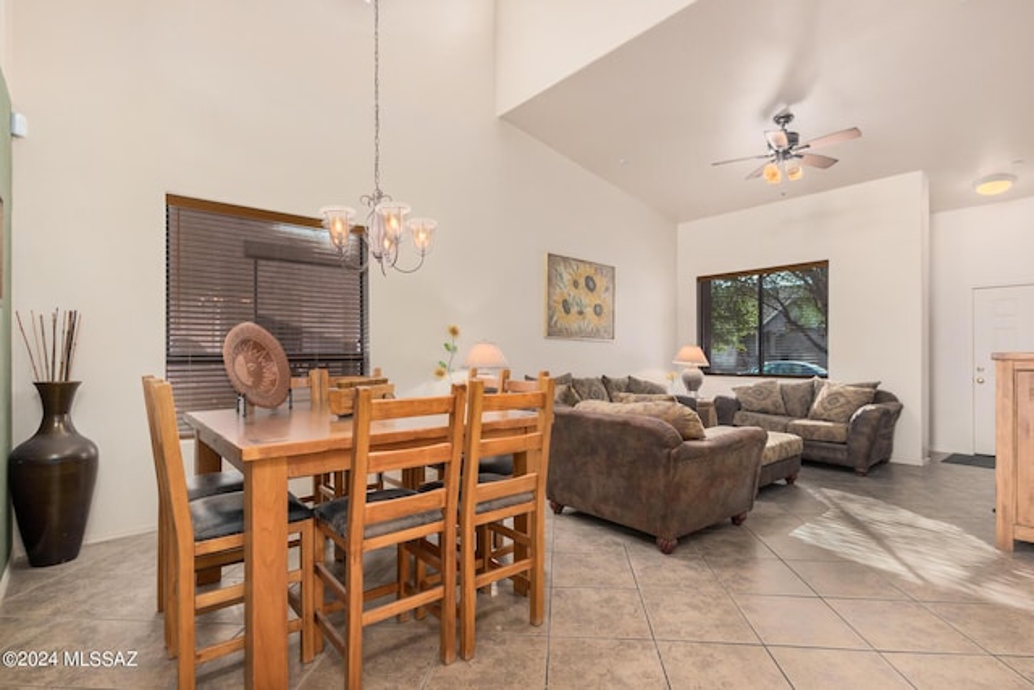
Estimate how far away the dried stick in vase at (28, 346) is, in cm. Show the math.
Edge pixels: (16, 310), (38, 381)
True size ≈ 40.8 cm
Size in the image = √((38 - 16)² + (381 - 310)²) = 74 px
Focal length ≈ 510 px
Distance = focal length × true size / size in the image = 510 × 40.8 / 74 = 281.2 cm
